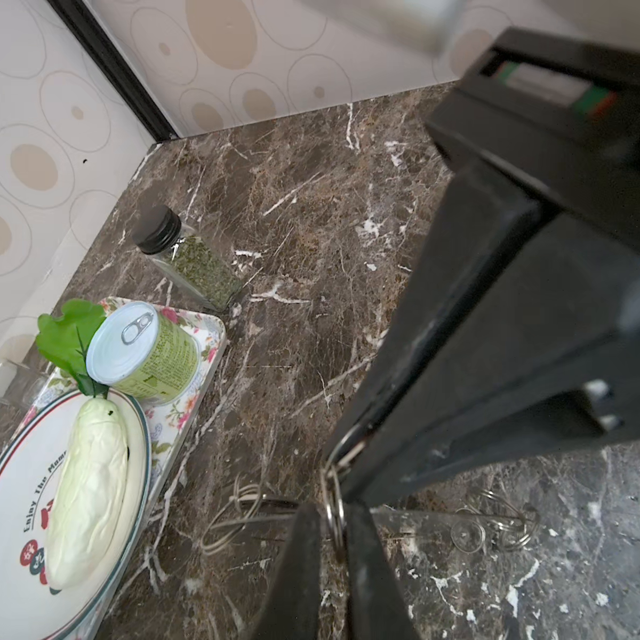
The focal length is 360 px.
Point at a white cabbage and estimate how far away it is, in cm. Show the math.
Pixel: (92, 487)
Edge pixels: (58, 488), (121, 504)
Apparent span = √((121 - 58)² + (504 - 488)²) = 65 px
Actual span ≈ 4.8 cm
Depth = focal length · actual span / apparent span = 360 · 4.8 / 65 = 26.6 cm
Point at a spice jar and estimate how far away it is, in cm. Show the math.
Pixel: (170, 243)
Edge pixels: (168, 278), (204, 241)
Apparent span = √((204 - 168)² + (278 - 241)²) = 52 px
Actual span ≈ 4.7 cm
Depth = focal length · actual span / apparent span = 360 · 4.7 / 52 = 32.5 cm
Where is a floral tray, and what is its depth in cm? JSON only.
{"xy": [170, 416], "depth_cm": 33.7}
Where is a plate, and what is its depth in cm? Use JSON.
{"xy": [10, 605], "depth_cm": 28.8}
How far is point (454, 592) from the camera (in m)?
0.211
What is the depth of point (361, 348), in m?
0.305
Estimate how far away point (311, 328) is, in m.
0.333
